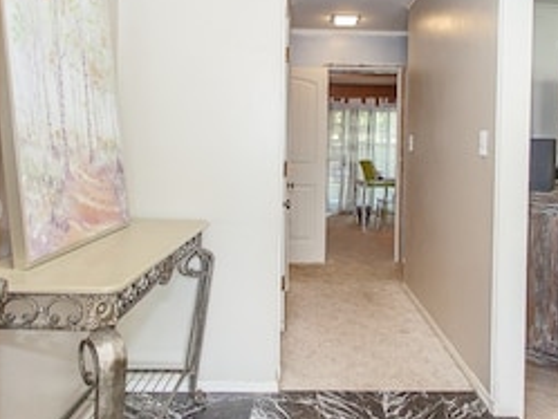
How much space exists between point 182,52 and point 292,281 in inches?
111

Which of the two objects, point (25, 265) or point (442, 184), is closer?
point (25, 265)

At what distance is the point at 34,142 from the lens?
61.1 inches

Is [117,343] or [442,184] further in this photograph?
[442,184]

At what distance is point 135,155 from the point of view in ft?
8.30

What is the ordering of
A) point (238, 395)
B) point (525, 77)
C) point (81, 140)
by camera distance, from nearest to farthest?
point (81, 140) < point (525, 77) < point (238, 395)

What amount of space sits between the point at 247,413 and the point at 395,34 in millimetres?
4148

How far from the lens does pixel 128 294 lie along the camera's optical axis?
4.65 feet

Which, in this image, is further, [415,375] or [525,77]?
[415,375]

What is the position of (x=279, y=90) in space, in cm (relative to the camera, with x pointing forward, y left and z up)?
(244, -2, 58)

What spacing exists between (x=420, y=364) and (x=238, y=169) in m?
1.51

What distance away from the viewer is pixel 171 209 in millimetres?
2558

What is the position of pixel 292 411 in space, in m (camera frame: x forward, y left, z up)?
(2.45, -0.08, -0.89)

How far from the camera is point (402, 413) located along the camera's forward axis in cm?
243

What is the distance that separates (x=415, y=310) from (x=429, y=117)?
143cm

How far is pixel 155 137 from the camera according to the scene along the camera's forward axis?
2.51 m

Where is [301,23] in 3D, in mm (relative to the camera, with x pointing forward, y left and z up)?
(4979, -255, 1876)

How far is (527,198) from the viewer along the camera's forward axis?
2.28m

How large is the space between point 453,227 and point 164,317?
1663 millimetres

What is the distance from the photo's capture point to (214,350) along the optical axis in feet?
8.61

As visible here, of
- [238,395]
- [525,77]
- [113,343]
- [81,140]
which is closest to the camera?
[113,343]

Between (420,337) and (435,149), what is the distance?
4.04 feet

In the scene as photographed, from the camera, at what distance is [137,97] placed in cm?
249
